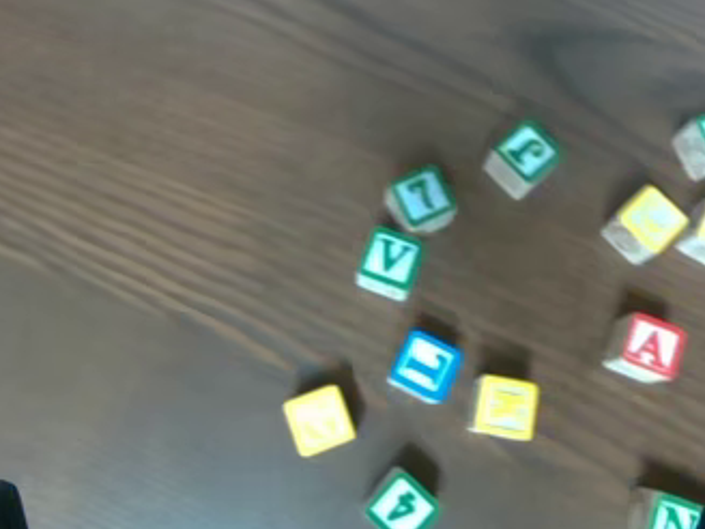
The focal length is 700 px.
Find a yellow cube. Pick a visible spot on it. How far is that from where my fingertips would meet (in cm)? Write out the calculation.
Where the fingertips would meet: at (350, 523), depth ≈ 9.5 cm
Yellow cube: at (317, 411), depth ≈ 37.0 cm
Forward = object depth - fingertip depth = 37.0 - 9.5 = 27.5 cm
Right of the fingertips ≈ -2.0 cm
Down from the fingertips ≈ 3.8 cm
Distance = √(forward² + right² + down²) = √(27.5² + (-2.0)² + 3.8²) = 27.8 cm
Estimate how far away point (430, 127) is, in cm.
43.8
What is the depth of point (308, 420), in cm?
36.9
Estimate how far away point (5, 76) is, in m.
0.442
